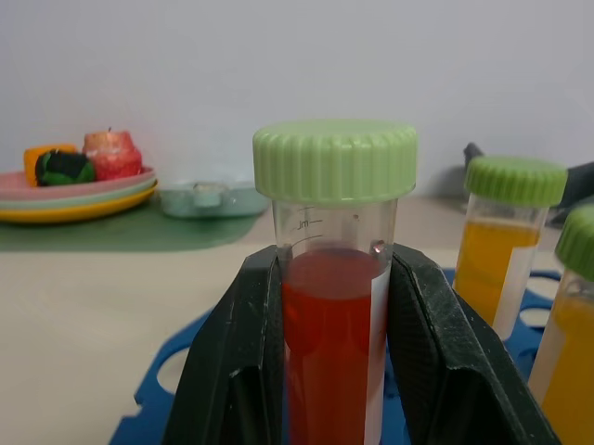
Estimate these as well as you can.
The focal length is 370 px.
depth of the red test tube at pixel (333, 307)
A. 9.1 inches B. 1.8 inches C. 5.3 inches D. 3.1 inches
D

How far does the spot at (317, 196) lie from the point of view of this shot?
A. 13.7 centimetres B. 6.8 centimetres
B

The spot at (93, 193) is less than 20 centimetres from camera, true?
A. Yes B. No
B

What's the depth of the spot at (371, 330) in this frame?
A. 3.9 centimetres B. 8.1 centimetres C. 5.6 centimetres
B

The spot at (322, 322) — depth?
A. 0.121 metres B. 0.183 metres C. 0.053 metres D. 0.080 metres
D

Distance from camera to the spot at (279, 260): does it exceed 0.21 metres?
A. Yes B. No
B

